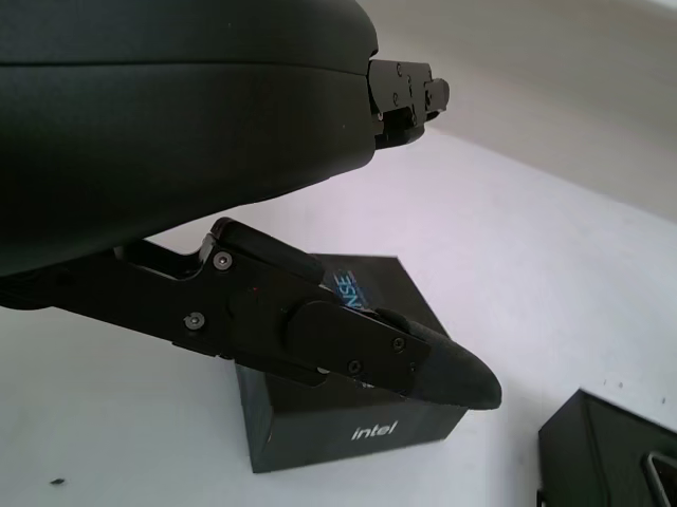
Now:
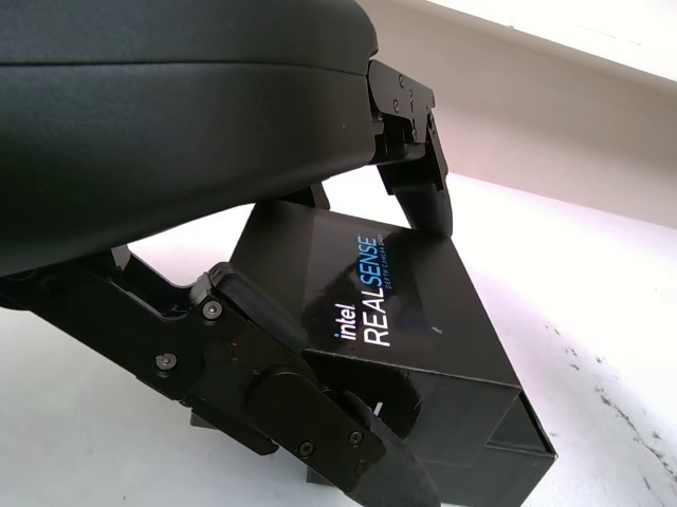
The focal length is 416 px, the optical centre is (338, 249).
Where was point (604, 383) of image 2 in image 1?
out of view
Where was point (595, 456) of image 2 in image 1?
out of view
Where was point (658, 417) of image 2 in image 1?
out of view
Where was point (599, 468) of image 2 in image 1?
out of view
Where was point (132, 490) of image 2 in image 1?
out of view
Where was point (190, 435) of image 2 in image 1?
out of view
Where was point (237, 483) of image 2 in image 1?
out of view
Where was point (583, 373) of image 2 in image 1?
out of view
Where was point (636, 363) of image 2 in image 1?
out of view
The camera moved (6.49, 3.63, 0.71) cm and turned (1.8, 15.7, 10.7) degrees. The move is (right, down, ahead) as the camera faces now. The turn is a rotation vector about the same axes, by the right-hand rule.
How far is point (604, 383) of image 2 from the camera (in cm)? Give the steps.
Match in image 1: out of view, so can't triangulate
Depth ≈ 27.0 cm
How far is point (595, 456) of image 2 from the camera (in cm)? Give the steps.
Match in image 1: out of view, so can't triangulate
Depth ≈ 21.2 cm
